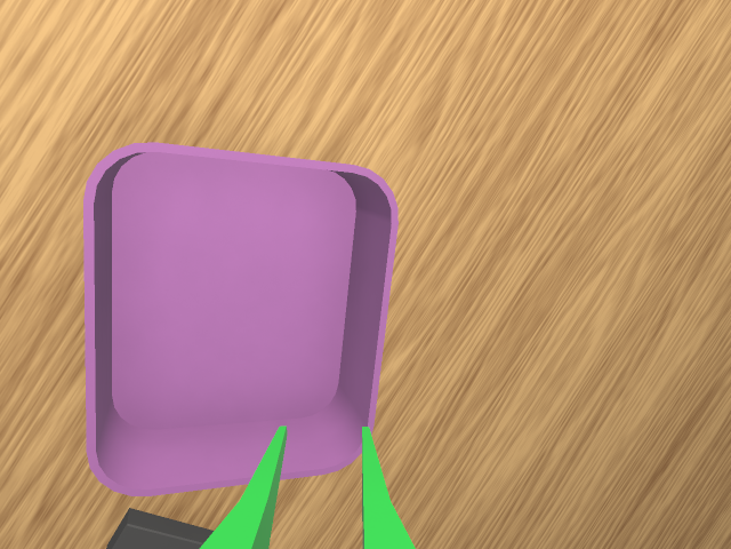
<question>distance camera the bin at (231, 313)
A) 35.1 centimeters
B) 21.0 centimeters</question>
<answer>A</answer>
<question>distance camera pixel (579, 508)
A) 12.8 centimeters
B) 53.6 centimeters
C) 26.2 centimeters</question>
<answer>B</answer>
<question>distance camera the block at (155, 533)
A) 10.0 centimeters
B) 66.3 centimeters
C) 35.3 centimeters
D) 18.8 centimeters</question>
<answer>C</answer>
